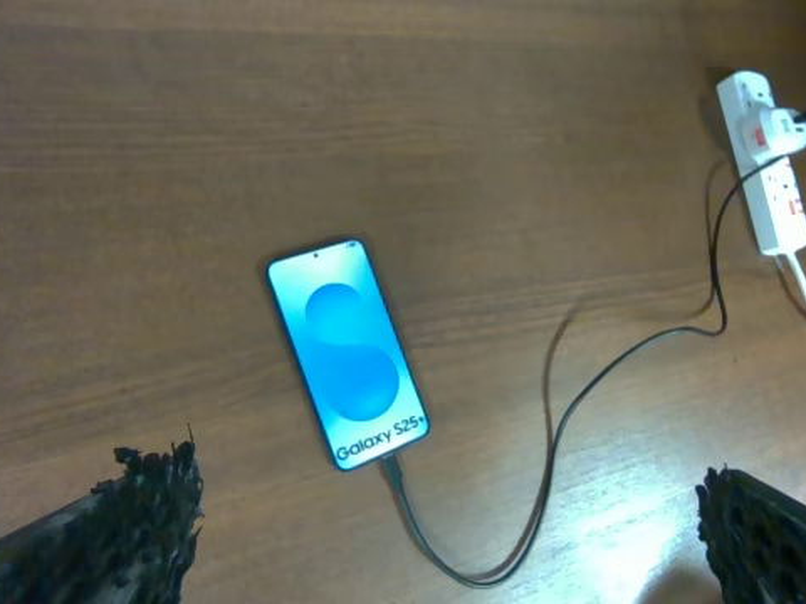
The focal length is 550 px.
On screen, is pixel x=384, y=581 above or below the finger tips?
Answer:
below
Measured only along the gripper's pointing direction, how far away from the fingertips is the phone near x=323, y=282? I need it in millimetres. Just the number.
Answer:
293
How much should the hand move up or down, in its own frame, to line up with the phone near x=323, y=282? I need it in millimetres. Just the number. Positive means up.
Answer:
-90
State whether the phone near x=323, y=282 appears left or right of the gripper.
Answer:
left
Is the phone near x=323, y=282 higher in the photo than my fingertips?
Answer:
yes
